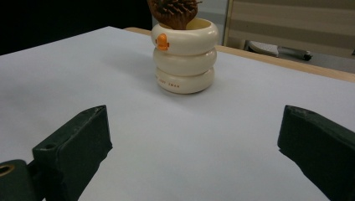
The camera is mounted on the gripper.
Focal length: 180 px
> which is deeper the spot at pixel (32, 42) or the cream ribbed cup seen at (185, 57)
The spot at pixel (32, 42).
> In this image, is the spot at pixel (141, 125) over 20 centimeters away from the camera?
Yes.
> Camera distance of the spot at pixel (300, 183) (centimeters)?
17.4 centimeters.
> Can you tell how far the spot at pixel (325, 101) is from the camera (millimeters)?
275 millimeters.
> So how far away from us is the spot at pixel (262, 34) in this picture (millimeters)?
1331 millimeters.
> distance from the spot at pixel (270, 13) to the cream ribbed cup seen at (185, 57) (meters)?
1.264 meters.
